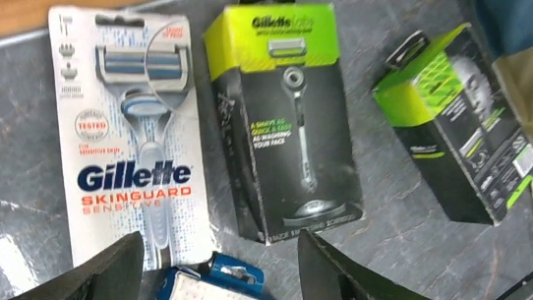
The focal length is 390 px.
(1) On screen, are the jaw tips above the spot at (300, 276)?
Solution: yes
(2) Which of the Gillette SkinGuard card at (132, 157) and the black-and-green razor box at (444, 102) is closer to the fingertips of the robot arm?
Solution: the Gillette SkinGuard card
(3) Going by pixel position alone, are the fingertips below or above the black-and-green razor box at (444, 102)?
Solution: below
